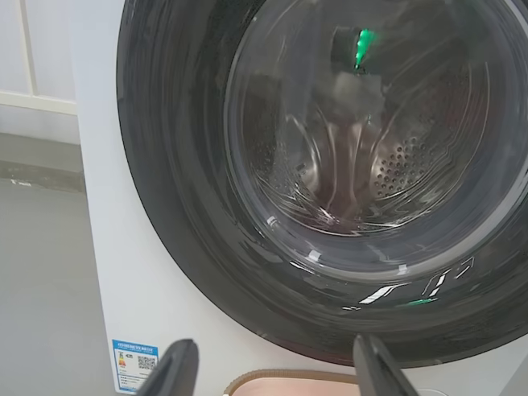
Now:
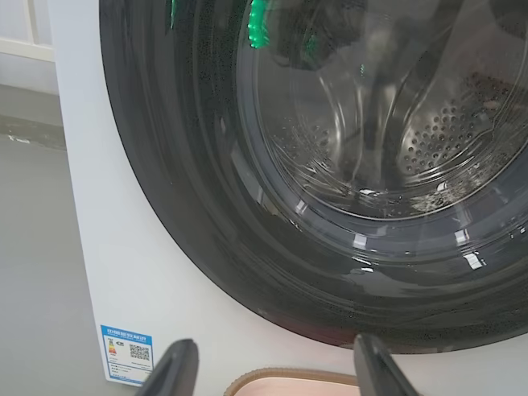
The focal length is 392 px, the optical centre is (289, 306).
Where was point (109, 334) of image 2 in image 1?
[120, 347]
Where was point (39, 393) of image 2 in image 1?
out of view
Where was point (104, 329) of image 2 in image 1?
[115, 343]
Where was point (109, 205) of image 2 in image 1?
[121, 233]
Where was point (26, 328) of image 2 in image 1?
[39, 351]
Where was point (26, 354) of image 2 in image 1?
[40, 373]
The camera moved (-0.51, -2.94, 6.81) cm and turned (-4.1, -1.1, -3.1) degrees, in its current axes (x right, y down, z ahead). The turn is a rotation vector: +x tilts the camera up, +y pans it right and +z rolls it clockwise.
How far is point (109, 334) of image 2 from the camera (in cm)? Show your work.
Same point in image 1: (120, 347)
Lens distortion: small
With the camera's turn undone = (120, 347) rotated by (4.1, 1.1, 3.1) degrees = (128, 310)
Parallax in y = 310 - 334 = -24 px
Pixels from centre = 310 - 306 = 4 px
Depth = (focal length * move down - pixels from centre * move ahead) / parallax = (392 * (-2.94) - 4 * 6.81) / (-24) = (-1152.48 - 27.24) / (-24) = -1179.72 / (-24) = 49.2 cm
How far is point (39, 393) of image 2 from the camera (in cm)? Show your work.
Same point in image 1: out of view, so can't triangulate
Estimated depth ~ 52.9 cm
